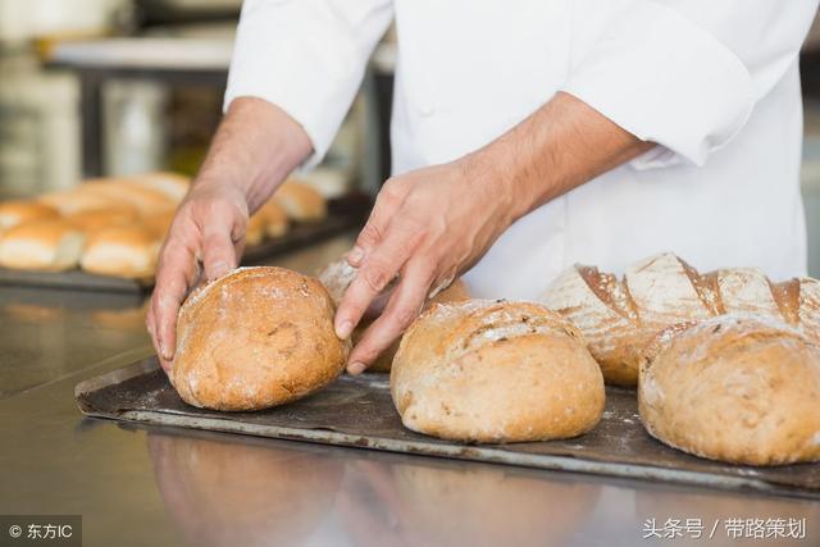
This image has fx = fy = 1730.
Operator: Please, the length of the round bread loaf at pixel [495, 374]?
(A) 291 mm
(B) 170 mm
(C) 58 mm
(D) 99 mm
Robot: (B)
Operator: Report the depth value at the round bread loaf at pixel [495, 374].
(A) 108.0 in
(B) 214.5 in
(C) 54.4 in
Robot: (C)
